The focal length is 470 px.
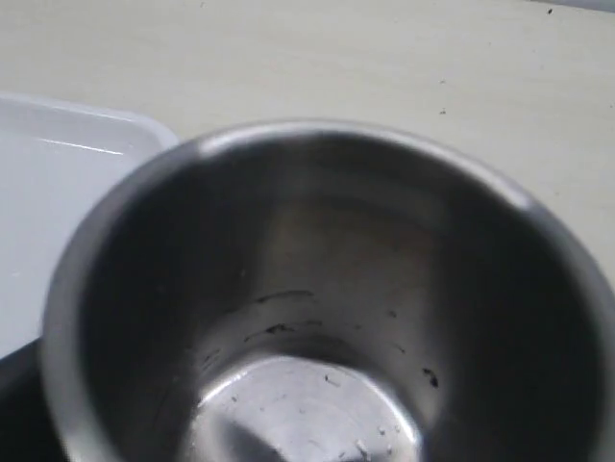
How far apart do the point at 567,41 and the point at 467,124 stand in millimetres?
152

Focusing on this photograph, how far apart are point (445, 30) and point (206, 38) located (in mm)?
163

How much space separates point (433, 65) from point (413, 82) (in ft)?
0.091

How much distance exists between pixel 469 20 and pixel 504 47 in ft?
0.139

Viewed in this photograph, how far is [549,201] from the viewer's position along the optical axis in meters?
0.208

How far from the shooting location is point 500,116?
25.3 cm

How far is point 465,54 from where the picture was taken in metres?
0.303

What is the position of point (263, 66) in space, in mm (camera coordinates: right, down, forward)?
(-24, -82, 266)

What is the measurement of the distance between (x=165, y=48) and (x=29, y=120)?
0.095 meters

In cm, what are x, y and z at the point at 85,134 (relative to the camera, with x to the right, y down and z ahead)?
(-9.3, -3.3, 20.0)

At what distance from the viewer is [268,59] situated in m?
0.273

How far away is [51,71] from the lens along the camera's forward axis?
240mm

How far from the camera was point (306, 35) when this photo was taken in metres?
0.300

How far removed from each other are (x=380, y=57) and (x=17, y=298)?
9.04 inches

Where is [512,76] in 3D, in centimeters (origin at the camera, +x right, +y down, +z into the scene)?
(12.4, -8.3, 28.8)

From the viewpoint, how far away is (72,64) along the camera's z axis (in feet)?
0.808

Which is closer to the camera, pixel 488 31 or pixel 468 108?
pixel 468 108

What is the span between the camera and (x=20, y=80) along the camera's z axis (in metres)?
0.232

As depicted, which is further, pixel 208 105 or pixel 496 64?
pixel 496 64

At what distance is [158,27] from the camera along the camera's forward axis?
0.939 feet
